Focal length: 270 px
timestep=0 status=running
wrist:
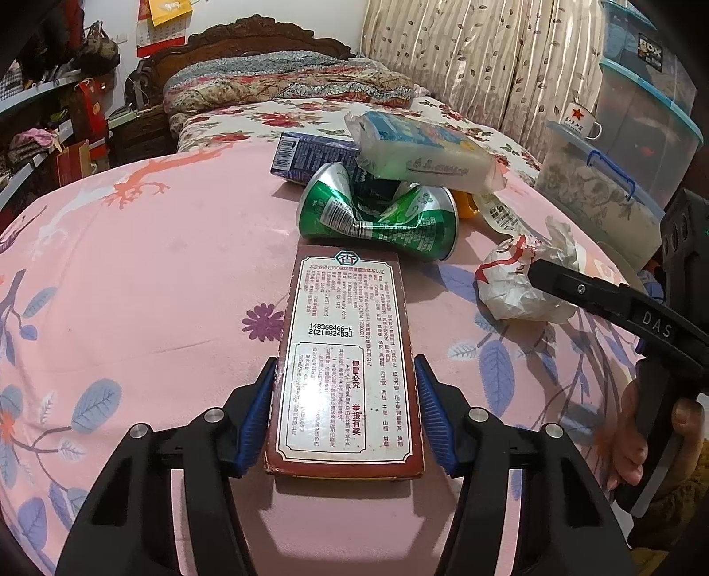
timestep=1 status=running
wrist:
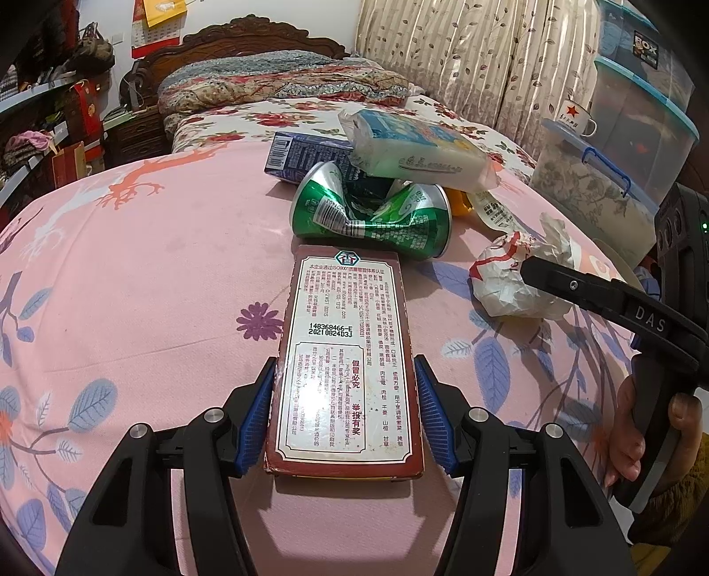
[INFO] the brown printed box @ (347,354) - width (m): 0.057
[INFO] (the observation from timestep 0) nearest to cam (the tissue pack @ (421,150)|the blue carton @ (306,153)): tissue pack
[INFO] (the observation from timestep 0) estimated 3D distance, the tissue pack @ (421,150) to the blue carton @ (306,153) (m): 0.109
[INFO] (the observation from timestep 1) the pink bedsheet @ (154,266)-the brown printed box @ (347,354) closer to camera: brown printed box
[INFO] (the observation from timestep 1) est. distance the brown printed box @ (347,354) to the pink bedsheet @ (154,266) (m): 0.155
